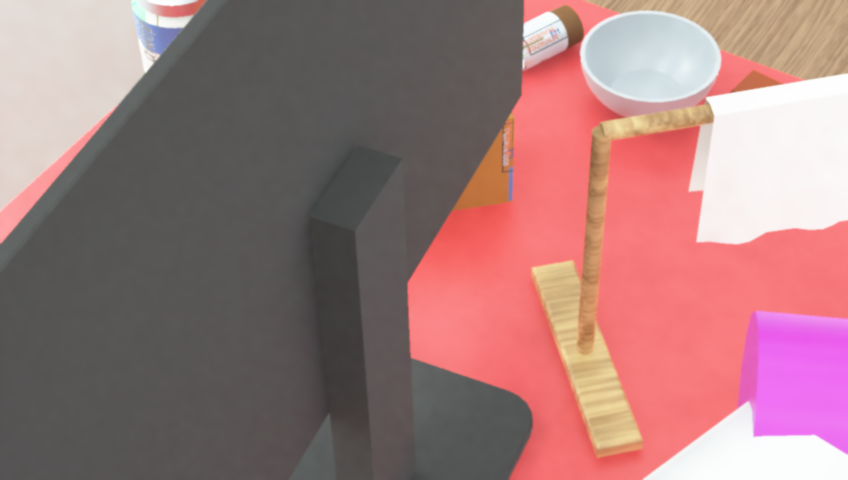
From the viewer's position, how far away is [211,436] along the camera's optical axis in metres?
0.777

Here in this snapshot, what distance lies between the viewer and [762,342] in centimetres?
65.0

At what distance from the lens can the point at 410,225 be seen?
0.964 metres

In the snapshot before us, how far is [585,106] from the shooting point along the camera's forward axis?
1272 mm

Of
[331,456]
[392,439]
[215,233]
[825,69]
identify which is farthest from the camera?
[825,69]

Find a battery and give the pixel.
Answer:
[551,35]

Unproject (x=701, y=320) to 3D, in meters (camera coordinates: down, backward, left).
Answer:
(0.055, -1.121, -0.189)

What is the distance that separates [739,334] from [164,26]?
0.457m

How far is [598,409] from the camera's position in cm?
105.6

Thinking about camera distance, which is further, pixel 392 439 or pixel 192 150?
pixel 392 439

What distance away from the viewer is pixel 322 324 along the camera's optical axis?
86.5 cm

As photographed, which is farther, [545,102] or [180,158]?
[545,102]

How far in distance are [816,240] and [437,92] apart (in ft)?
1.202

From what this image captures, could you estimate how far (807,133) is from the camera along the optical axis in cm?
97.3

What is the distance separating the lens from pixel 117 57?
5.706ft

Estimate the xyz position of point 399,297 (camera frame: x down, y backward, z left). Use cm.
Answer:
(3.1, -89.6, 1.3)

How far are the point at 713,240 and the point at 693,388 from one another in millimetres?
113

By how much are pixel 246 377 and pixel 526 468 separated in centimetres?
29.8
